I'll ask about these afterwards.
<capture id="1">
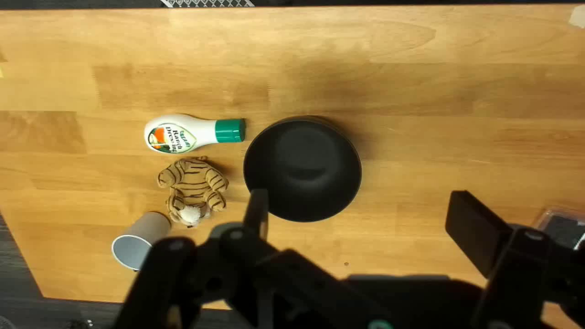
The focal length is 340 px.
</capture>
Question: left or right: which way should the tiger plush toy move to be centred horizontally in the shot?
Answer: right

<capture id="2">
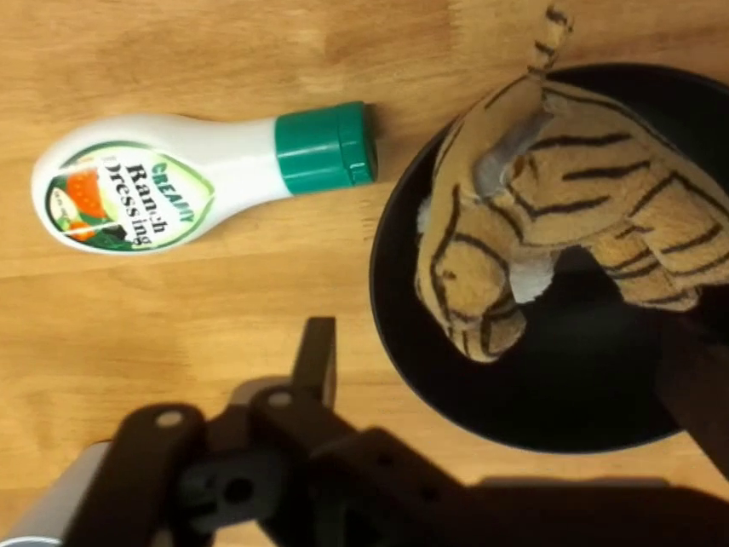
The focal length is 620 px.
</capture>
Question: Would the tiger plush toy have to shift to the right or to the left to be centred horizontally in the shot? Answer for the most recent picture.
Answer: left

